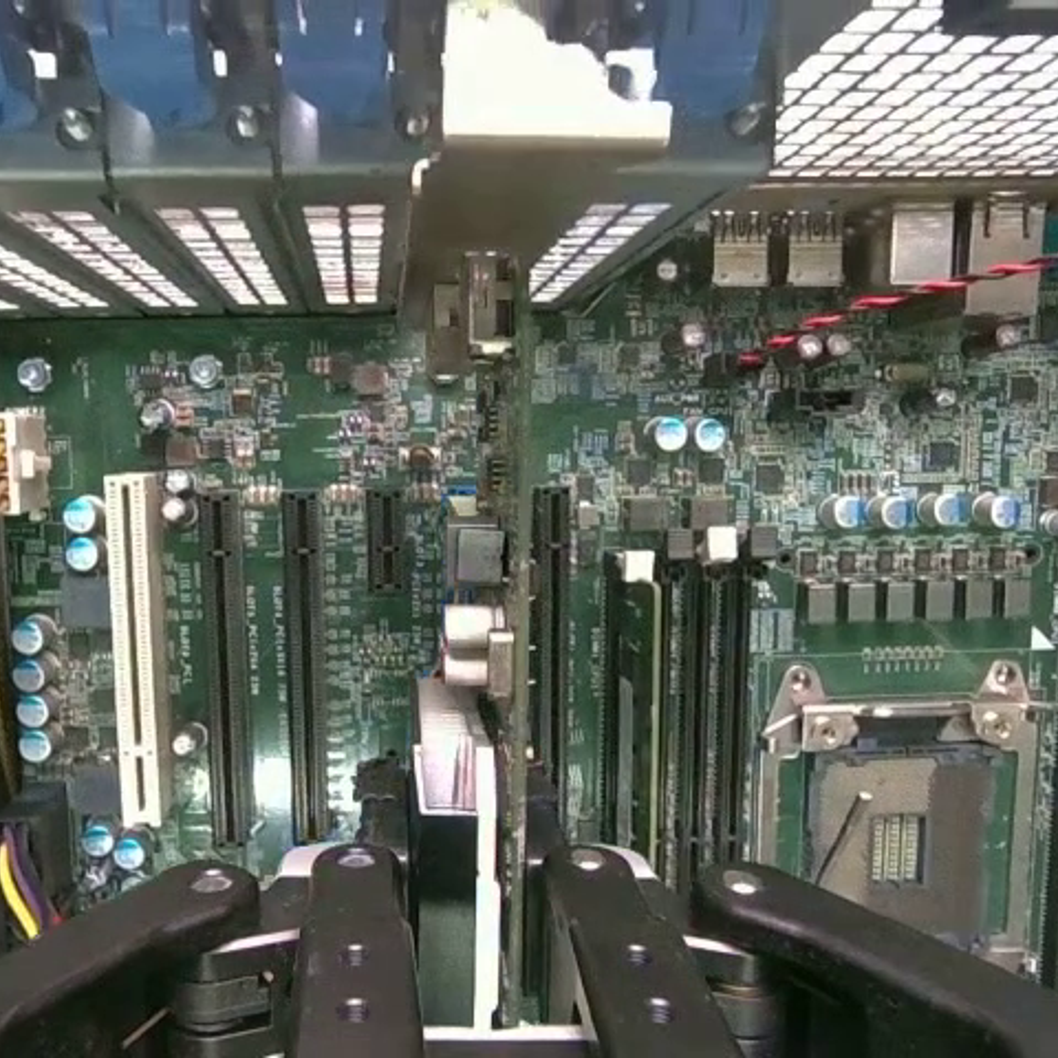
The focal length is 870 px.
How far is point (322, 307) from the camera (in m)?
0.203
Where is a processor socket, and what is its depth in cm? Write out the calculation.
Position in the image: (900, 827)
Endpoints: (756, 801), (1033, 815)
Size in pixels = √((1033 - 756)² + (815 - 801)²) = 277 px
Actual size ≈ 7.7 cm
Depth = focal length × actual size / size in pixels = 870 × 7.7 / 277 = 24.2 cm
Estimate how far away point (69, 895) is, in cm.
21.6
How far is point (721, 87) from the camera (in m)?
0.098
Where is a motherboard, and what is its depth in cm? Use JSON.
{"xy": [296, 419], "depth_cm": 21.5}
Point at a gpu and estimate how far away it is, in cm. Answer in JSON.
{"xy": [455, 792], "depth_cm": 12.4}
